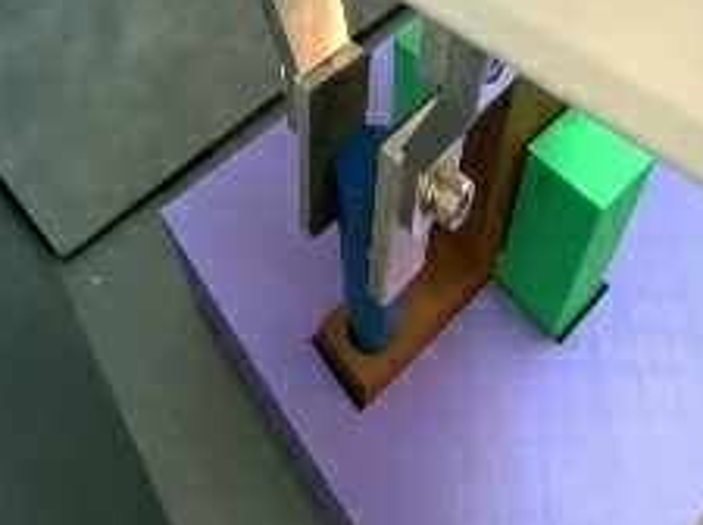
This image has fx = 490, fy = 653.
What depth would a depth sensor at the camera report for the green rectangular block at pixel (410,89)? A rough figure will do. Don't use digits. twenty centimetres
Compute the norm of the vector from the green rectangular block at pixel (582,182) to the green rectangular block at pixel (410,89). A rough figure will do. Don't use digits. eight centimetres
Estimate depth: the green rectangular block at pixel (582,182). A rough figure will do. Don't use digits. sixteen centimetres
